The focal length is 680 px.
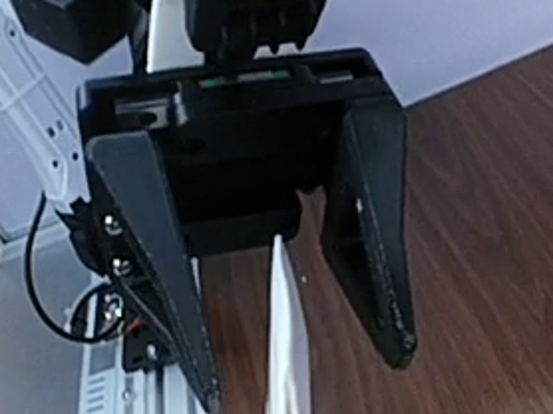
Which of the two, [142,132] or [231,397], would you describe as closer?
[142,132]

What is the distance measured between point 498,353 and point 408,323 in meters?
0.332

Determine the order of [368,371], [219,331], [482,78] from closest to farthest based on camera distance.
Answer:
[368,371] → [219,331] → [482,78]

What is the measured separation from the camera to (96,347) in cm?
64.8

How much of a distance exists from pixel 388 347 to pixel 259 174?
78 millimetres

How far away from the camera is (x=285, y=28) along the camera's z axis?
204mm

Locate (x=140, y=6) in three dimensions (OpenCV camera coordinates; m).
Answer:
(-0.057, -0.082, 0.267)

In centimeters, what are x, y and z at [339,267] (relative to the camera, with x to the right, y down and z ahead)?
(2.1, 2.1, 22.9)

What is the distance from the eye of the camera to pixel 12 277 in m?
0.792

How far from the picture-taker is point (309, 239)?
65.9 centimetres

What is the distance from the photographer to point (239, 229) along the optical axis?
24.0 centimetres

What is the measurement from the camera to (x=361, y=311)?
21.0 centimetres

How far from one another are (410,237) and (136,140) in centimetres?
44.8

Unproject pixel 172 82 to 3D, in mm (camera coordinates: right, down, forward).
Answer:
(-34, -40, 213)

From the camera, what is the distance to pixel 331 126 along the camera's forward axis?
21.7 cm

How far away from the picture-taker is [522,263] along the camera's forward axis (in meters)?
0.533

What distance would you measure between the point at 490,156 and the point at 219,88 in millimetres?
491

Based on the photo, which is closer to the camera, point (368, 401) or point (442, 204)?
point (368, 401)

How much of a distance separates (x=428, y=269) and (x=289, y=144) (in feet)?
1.248

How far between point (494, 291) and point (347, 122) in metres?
0.369

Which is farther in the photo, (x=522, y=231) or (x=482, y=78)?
(x=482, y=78)

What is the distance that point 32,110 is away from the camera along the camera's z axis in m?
0.522

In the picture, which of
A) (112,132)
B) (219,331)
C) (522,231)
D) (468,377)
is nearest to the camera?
(112,132)
